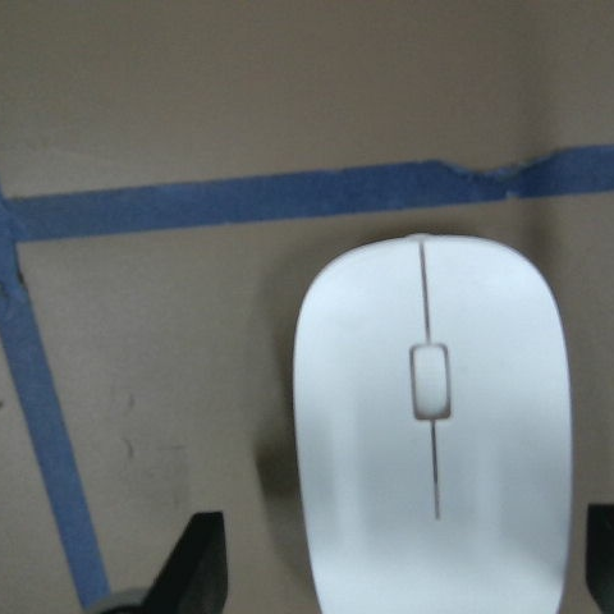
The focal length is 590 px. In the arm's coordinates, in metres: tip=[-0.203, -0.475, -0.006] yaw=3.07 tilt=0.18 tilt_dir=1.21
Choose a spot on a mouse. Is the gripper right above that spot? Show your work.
Mouse: at (434, 402)
Spot straight below the gripper: (403, 525)
Gap right in the picture ≈ 0.005 m
Gap up in the picture ≈ 0.050 m
Picture right, in the arm's axes = (cos(yaw), sin(yaw)) = (cos(3.07), sin(3.07)) = (-0.997, 0.072)
Picture up, in the arm's axes = (-sin(yaw), cos(yaw)) = (-0.072, -0.997)
Move = gap right × picture right + gap up × picture up = 0.005 × (-0.997, 0.072) + 0.050 × (-0.072, -0.997) = (-0.009, -0.049) m
Target = tip + move = (-0.203, -0.475) + (-0.009, -0.049) = (-0.212, -0.524) m
Distance to move = √((-0.009)² + (-0.049)²) = 0.050 m
Lined up (within 0.02 m)? 0.050 ≥ 0.02, so no
